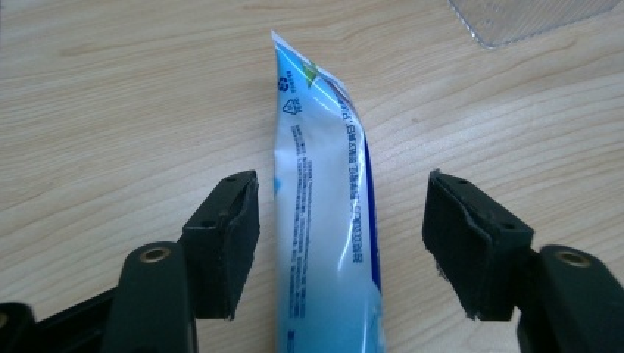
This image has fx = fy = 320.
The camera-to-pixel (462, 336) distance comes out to fourteen centimetres.
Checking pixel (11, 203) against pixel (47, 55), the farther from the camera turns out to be pixel (47, 55).
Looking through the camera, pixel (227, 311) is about seven centimetres away.
